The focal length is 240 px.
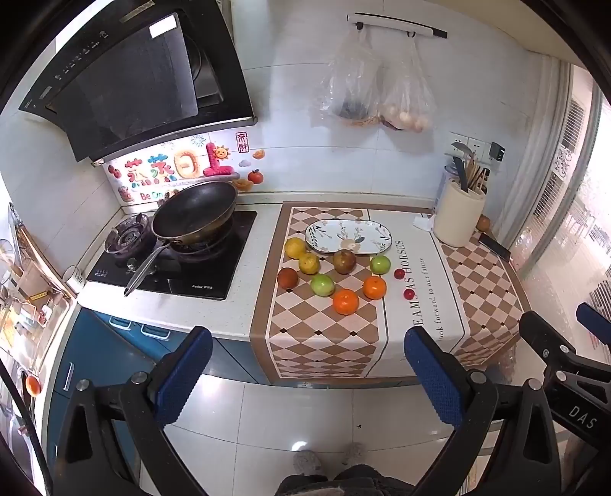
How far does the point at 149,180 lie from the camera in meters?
0.857

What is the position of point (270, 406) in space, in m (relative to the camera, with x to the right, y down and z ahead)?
(-0.195, 0.790, 1.062)

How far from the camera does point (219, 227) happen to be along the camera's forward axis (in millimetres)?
648

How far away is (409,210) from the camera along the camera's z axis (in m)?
0.871

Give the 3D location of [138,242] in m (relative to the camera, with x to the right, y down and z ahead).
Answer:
(-0.680, -0.068, 0.766)

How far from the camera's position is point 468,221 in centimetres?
63.9

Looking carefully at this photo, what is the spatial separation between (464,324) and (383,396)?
2.585ft

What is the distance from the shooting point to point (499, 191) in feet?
2.490

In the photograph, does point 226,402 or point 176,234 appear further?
point 226,402

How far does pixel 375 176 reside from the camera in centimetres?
82.2

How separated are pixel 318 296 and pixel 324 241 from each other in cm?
20.6

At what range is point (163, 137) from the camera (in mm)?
622

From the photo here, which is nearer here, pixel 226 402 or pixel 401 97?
pixel 401 97

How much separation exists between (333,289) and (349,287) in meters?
0.060

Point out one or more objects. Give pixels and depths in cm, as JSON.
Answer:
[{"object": "empty oval patterned plate", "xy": [348, 237], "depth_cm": 76.2}, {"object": "cream utensil holder", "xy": [458, 218], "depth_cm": 65.1}, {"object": "wok", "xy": [194, 214], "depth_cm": 78.0}, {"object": "brown pear", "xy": [344, 261], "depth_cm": 63.2}, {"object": "checked cloth", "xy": [324, 343], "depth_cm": 53.4}, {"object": "phone", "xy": [494, 246], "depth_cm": 71.0}]

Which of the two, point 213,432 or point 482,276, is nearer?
point 482,276

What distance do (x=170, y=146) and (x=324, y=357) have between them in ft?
3.077

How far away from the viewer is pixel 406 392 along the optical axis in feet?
3.507
